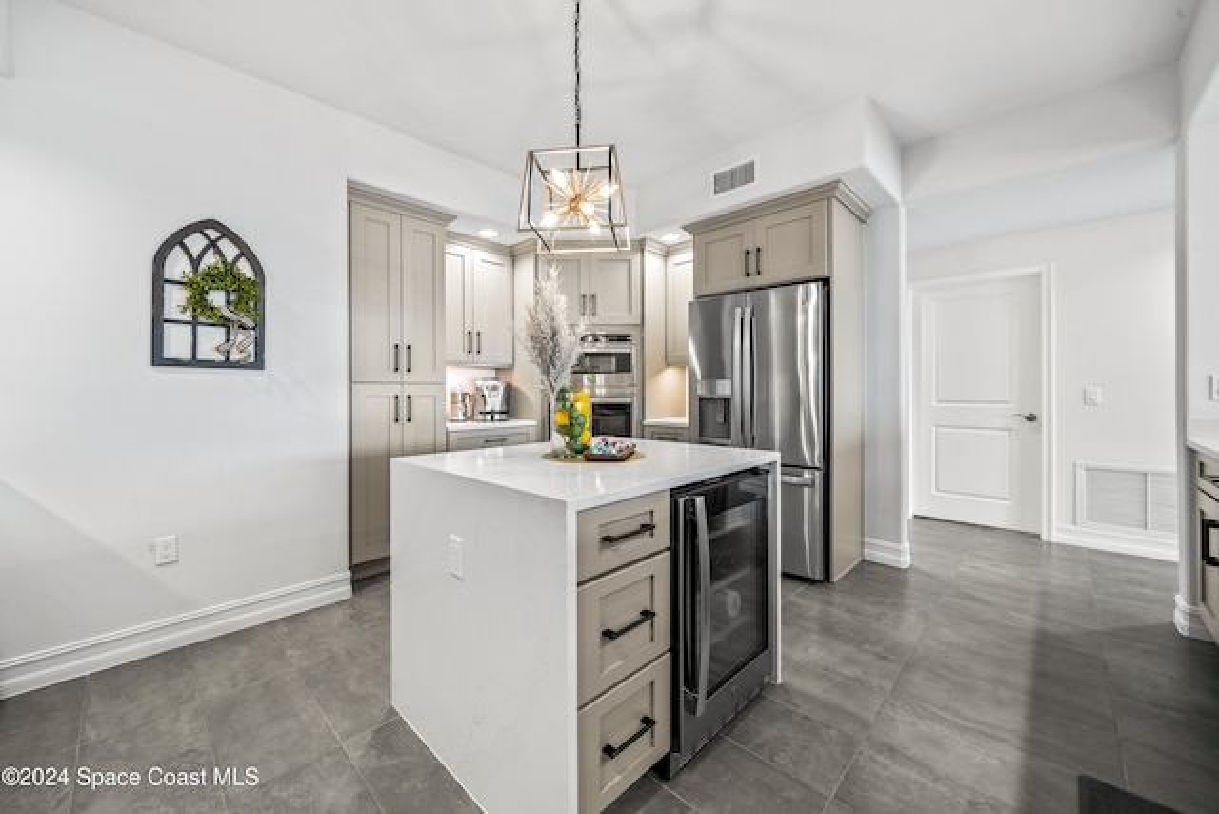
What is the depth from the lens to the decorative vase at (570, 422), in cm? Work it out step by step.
Opposite edges: (569, 388), (569, 456)
True size parallel to the image plane ≈ 25.4 cm
Size in the image = 456 − 388 = 68 px
Focal length ≈ 510 px
Depth = focal length × true size ÷ size in the image = 510 × 25.4 ÷ 68 = 190.5 cm
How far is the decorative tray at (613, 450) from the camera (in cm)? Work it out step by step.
Opposite edges: (586, 449), (636, 449)
True size parallel to the image plane ≈ 18.6 cm
Size in the image = 636 − 586 = 50 px
Depth = focal length × true size ÷ size in the image = 510 × 18.6 ÷ 50 = 189.7 cm
